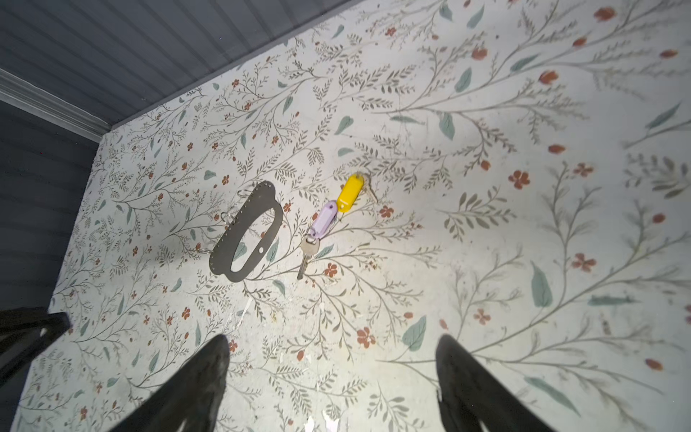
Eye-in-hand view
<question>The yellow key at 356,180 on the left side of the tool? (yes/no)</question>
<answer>no</answer>
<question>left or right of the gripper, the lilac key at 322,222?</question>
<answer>left</answer>
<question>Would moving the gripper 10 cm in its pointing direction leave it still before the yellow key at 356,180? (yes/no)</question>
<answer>yes</answer>
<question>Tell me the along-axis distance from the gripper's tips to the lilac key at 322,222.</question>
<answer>20.2 cm</answer>
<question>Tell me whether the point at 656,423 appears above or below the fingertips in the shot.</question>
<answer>below</answer>
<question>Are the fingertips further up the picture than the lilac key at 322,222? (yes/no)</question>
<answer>no</answer>
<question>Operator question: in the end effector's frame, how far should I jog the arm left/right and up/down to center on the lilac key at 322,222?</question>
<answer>left 1.8 cm, then down 5.8 cm</answer>
